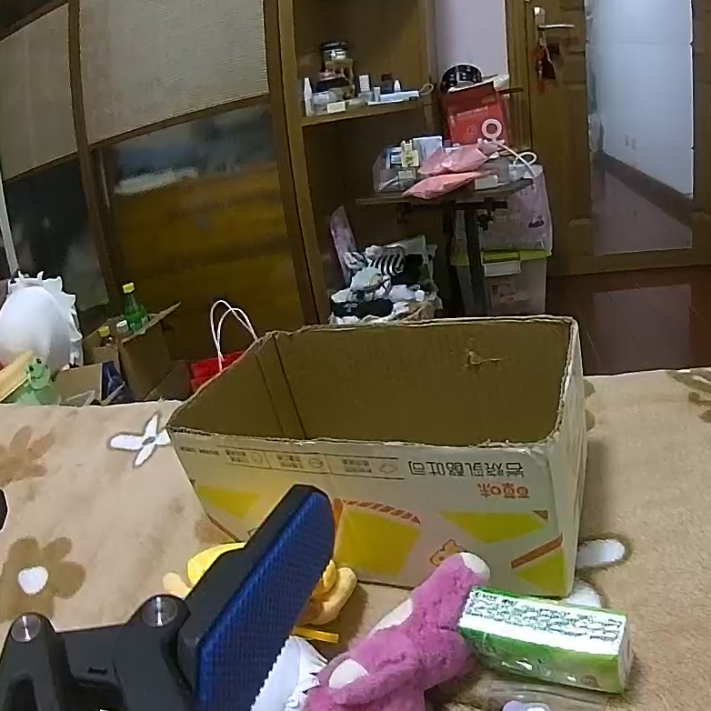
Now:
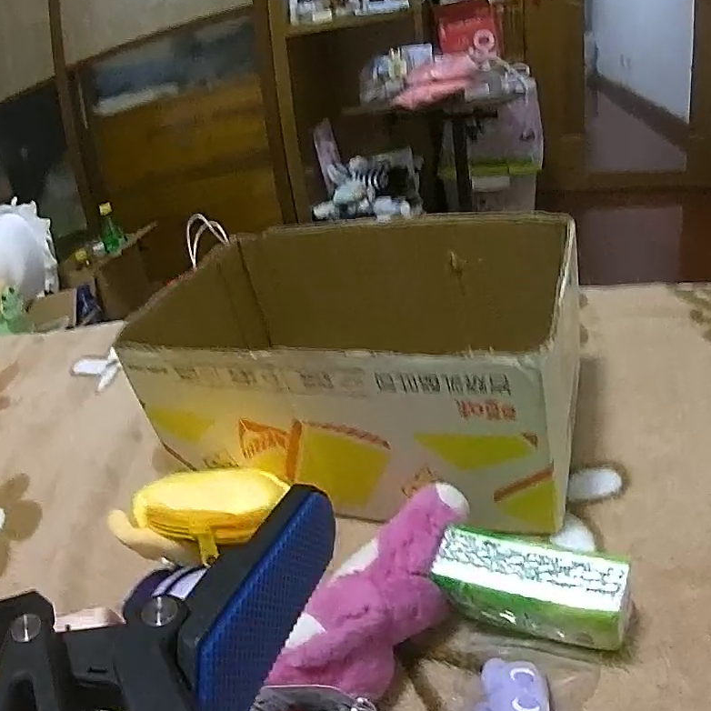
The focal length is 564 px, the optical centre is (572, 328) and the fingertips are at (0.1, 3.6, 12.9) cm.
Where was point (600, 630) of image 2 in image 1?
[603, 673]
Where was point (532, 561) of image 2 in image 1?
[544, 615]
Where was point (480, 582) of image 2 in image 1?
[499, 633]
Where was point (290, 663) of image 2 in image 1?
[336, 701]
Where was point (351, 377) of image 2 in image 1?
[387, 464]
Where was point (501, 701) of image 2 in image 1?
out of view
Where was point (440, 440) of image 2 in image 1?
[463, 517]
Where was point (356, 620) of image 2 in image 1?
[395, 665]
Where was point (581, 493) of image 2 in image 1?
[588, 561]
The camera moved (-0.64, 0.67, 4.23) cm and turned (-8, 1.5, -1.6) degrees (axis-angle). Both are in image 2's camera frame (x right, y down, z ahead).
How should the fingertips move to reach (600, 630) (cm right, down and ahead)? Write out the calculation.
Same point in image 1: (603, 673)
Lens distortion: too large to triangulate
Depth by eye ~ 18.9 cm
Right of the camera ~ 1.1 cm
Down from the camera ~ 11.3 cm
Offset = (right, down, depth) - fingertips = (1.1, 11.3, 18.9) - (0.1, 3.6, 12.9) = (1.0, 7.7, 6.0) cm
Would closing now pinch that exact spot? no
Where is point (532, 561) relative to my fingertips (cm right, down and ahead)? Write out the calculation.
Same point in image 1: (544, 615)
Lens distortion: too large to triangulate
Depth by eye ~ 19.6 cm
Right of the camera ~ -1.5 cm
Down from the camera ~ 8.6 cm
Offset = (right, down, depth) - fingertips = (-1.5, 8.6, 19.6) - (0.1, 3.6, 12.9) = (-1.6, 5.0, 6.7) cm
Would closing now pinch that exact spot? no
